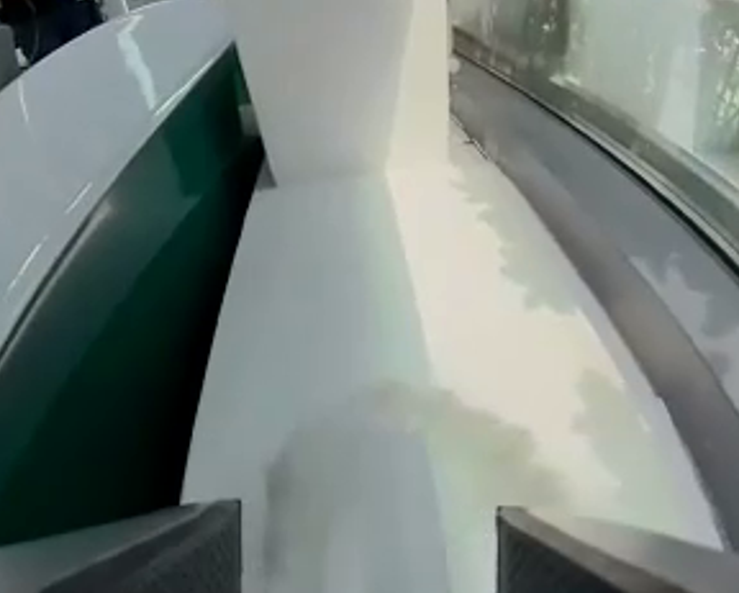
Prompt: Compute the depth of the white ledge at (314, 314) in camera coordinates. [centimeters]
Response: about 26.2 centimeters

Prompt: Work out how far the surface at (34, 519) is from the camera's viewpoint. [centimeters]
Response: about 14.7 centimeters

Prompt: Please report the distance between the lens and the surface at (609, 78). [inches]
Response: about 14.7 inches

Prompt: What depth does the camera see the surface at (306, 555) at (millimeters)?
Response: about 151 millimeters

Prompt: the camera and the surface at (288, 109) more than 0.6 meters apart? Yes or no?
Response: no

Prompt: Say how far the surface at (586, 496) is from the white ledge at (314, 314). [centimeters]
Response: about 19.3 centimeters

